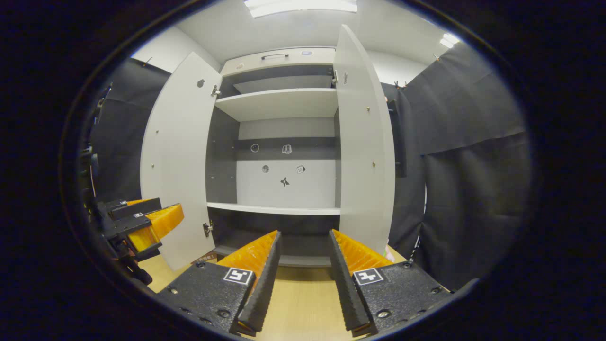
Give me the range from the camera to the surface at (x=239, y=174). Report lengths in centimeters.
73.9 centimeters.
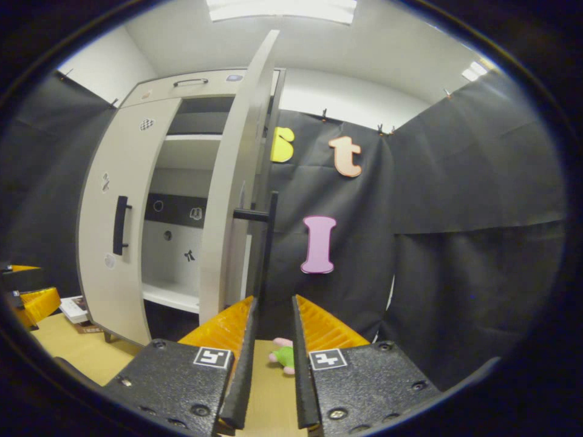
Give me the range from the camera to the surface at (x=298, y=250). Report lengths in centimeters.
89.4 centimeters.
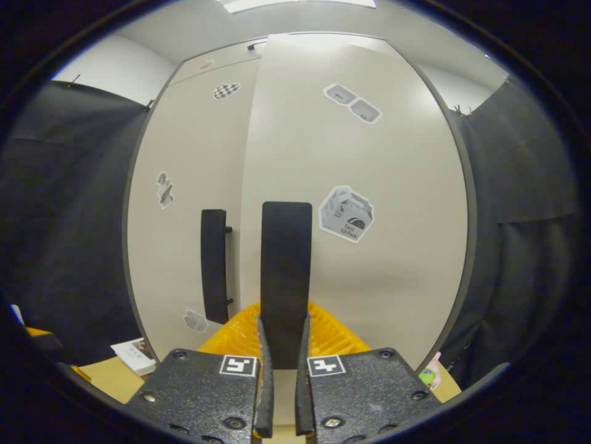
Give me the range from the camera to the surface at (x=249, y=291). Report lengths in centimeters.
16.4 centimeters.
